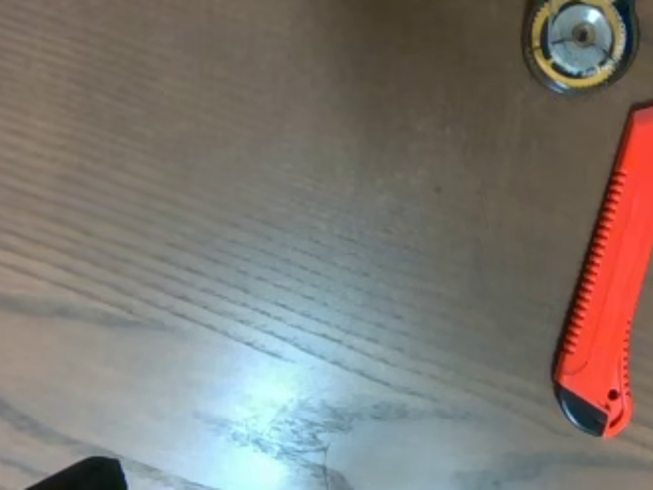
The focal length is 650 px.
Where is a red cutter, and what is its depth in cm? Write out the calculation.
Position in the image: (590, 370)
Edges: (586, 431), (646, 107)
Size in pixels = sqrt((646 - 586)^2 + (431 - 107)^2) = 330 px
Real size ≈ 14.5 cm
Depth = focal length * real size / size in pixels = 650 * 14.5 / 330 = 28.6 cm
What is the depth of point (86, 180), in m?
0.272
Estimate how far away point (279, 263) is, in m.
0.283
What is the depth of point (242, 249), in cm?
28.1
